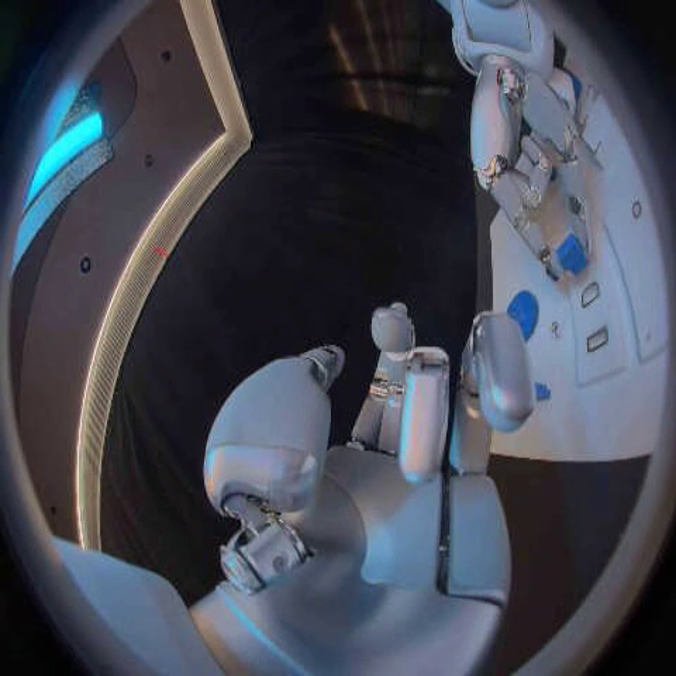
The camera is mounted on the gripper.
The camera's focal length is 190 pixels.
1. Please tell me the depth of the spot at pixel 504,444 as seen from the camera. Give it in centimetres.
around 17.0 centimetres
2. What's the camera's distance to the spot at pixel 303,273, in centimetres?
around 65.4 centimetres
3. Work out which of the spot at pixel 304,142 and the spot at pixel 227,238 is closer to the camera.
the spot at pixel 227,238
